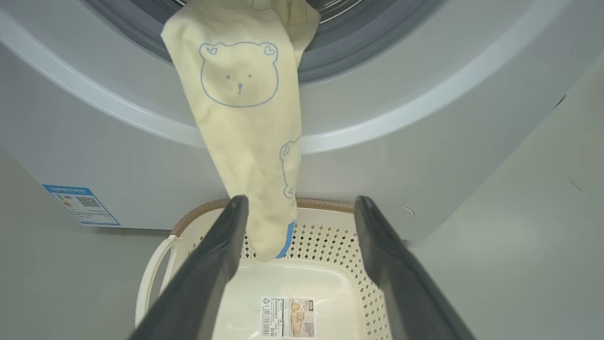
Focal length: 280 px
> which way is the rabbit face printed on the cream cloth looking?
It's not a rabbit, the face printed on the cloth is a bear.
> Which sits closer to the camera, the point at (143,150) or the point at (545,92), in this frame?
point at (545,92)
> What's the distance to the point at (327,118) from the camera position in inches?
11.7
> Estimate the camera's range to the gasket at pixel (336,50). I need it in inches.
9.5
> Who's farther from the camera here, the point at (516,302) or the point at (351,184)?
point at (516,302)
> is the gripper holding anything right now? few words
nothing, jaws are open
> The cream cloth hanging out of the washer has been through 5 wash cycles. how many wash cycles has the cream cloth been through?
The cream cloth has been through 5 wash cycles.
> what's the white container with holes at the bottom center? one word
basket
